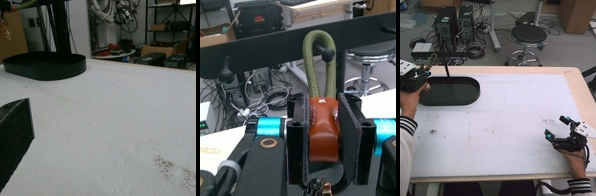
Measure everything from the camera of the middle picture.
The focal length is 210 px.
The black rack bar at column 367, row 30 lies at roughly 175 mm from the camera.
Point column 249, row 74 has a depth from the camera of 1597 mm.
The 3D distance between point column 321, row 186 and the black rack bar at column 367, row 30 comes to 139 mm.
